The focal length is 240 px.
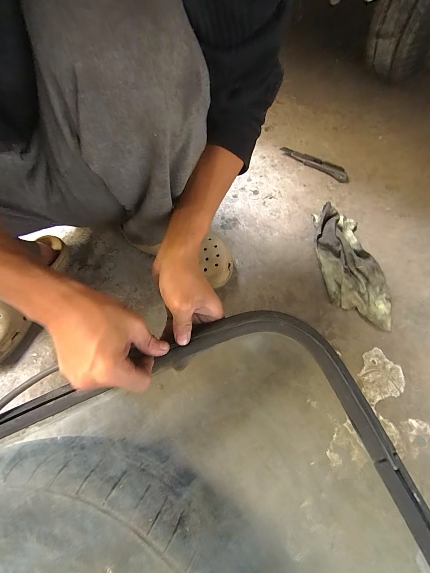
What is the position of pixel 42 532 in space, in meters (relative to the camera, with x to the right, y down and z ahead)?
(-0.152, 0.218, 0.215)

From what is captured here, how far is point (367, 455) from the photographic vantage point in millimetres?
374

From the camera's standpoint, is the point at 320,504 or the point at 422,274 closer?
the point at 320,504

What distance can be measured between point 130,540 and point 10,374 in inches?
14.48

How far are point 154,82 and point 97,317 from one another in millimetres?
170

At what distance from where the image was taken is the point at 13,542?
214 millimetres

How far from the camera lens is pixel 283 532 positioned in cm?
34.3

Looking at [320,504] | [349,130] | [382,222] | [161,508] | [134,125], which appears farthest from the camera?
[349,130]

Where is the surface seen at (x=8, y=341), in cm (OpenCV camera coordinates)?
(-36.1, 9.6, 42.6)

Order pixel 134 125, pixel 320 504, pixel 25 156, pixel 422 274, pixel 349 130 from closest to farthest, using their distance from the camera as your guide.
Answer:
pixel 134 125
pixel 25 156
pixel 320 504
pixel 422 274
pixel 349 130

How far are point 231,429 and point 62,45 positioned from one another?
45.5 centimetres

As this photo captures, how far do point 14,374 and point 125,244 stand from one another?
31.2cm

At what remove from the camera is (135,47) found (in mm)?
130

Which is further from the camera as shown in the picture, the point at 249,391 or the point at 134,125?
the point at 249,391

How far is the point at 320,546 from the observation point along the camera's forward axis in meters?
0.339

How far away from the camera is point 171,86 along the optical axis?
0.496ft

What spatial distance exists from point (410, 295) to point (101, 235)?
0.661 meters

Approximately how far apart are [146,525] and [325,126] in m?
0.925

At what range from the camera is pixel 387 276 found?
0.499 meters

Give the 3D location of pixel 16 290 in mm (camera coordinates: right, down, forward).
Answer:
(-156, 3, 192)

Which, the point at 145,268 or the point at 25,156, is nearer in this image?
the point at 25,156

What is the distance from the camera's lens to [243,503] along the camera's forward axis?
0.354 metres

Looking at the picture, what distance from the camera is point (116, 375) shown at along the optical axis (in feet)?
0.653
